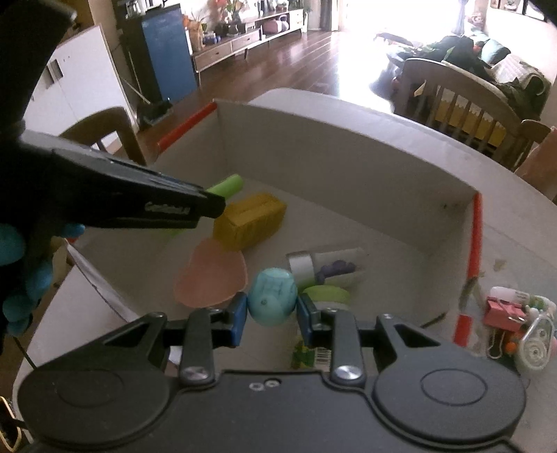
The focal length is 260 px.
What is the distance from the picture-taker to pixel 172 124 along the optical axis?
5.846ft

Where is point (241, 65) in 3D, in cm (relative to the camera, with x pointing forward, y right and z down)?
(241.4, -36.2, -193.3)

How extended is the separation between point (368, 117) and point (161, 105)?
1.927m

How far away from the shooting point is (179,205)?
0.117 metres

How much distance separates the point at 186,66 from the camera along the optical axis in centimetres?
179.6

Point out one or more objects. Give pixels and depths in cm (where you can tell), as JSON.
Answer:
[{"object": "yellow block", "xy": [250, 220], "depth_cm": 23.2}, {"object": "pink binder clip", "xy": [503, 313]}, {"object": "table", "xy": [515, 230]}, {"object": "white tape dispenser", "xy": [536, 349]}]

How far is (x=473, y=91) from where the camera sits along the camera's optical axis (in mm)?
544

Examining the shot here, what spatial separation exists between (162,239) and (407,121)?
45.3cm

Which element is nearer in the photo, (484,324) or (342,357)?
(342,357)

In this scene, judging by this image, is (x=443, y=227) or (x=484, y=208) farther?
(x=484, y=208)

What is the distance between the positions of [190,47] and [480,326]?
8.472 ft

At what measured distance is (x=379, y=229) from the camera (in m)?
0.272

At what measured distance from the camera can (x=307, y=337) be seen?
0.099 meters

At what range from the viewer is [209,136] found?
270mm

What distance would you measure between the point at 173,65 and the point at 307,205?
2130 millimetres

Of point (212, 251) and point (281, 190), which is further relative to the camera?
point (281, 190)

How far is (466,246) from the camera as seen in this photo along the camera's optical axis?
0.502 ft

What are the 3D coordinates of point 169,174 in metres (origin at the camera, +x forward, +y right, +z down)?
(0.241, -0.105, -0.065)
